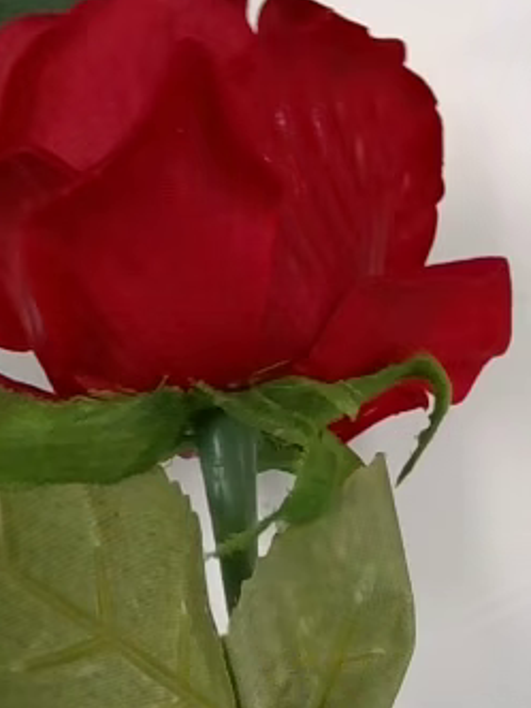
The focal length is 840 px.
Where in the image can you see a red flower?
[207,207]

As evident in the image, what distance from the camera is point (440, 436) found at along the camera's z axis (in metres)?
0.184

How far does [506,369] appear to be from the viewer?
0.611ft

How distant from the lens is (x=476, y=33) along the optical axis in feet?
0.643

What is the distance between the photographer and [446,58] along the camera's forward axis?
19.5 centimetres

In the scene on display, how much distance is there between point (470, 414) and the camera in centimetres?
18.5

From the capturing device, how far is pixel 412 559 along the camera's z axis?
0.597ft

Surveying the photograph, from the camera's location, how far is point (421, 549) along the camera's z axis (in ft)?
0.597

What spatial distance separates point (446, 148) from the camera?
0.193 m
